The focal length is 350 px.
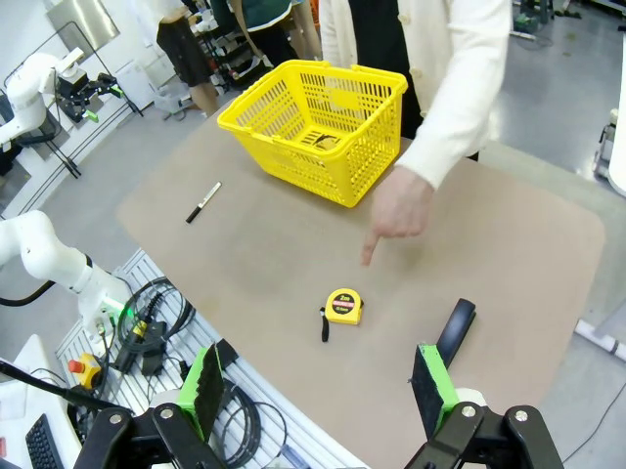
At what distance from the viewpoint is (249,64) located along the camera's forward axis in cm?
298.4

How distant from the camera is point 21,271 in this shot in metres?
2.767

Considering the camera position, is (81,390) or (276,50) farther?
(276,50)

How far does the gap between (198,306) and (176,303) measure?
257 mm

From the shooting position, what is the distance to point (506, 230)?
58.4cm

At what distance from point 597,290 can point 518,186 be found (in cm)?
108.3

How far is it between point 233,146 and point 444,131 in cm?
68.1

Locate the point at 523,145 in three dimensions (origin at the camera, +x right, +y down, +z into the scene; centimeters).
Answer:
(125.0, -58.2, 179.8)

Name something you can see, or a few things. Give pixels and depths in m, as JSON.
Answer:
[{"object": "tape measure", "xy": [342, 305], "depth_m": 0.584}]

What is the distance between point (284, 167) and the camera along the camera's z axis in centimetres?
74.4

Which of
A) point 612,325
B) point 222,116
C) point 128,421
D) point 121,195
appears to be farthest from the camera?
point 121,195

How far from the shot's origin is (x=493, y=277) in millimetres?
546

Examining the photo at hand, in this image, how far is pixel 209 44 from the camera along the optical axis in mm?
2821

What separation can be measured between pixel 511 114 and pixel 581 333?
1.479 metres

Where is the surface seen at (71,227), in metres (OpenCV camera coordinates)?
(-2.270, -0.149, 2.800)

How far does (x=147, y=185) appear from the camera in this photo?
3.410ft

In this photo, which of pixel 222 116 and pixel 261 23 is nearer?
pixel 222 116

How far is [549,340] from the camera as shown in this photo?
1.495 ft
